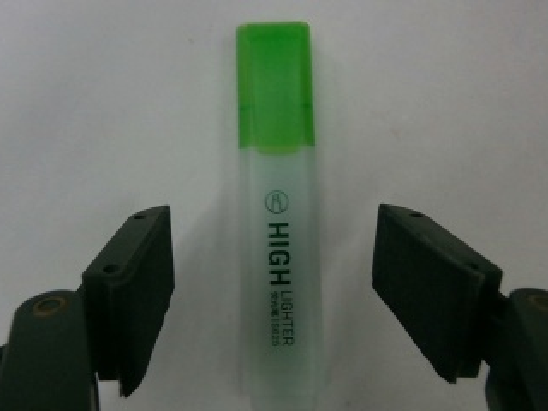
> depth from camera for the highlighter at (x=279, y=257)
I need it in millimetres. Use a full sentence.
The highlighter at (x=279, y=257) lies at roughly 128 mm from the camera.
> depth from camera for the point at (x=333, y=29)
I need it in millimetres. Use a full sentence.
The point at (x=333, y=29) lies at roughly 142 mm from the camera.
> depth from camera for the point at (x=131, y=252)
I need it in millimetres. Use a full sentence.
The point at (x=131, y=252) lies at roughly 73 mm from the camera.
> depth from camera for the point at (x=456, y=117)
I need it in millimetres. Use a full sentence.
The point at (x=456, y=117) lies at roughly 143 mm from the camera.
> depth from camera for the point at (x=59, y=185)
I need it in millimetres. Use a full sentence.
The point at (x=59, y=185) lies at roughly 134 mm from the camera.
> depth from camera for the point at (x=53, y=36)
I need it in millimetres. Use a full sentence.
The point at (x=53, y=36) lies at roughly 136 mm from the camera.
